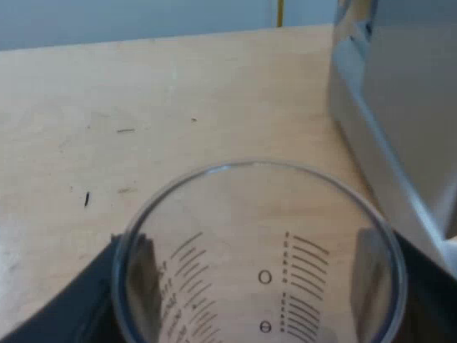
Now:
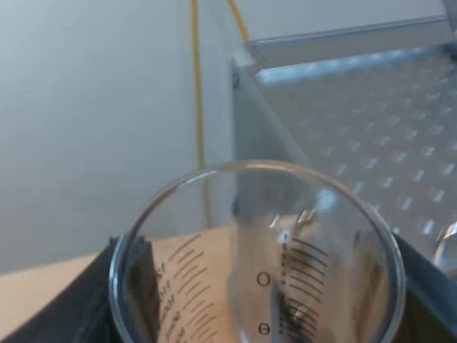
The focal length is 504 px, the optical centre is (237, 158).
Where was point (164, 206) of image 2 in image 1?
moved
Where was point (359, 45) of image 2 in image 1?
out of view
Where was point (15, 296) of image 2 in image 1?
[14, 73]
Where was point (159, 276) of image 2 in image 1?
moved
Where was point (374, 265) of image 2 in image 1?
on the gripper
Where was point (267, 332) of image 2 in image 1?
moved
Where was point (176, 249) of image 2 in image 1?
moved
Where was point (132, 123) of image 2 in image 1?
out of view
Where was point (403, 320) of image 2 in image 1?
on the gripper
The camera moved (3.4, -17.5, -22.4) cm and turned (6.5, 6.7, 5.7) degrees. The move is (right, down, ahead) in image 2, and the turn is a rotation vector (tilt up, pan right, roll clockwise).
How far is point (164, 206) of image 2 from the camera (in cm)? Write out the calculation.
Match in image 1: it moved, so can't triangulate
Depth ~ 10.5 cm
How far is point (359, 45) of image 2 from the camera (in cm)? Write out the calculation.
Match in image 1: out of view, so can't triangulate
Depth ~ 40.7 cm
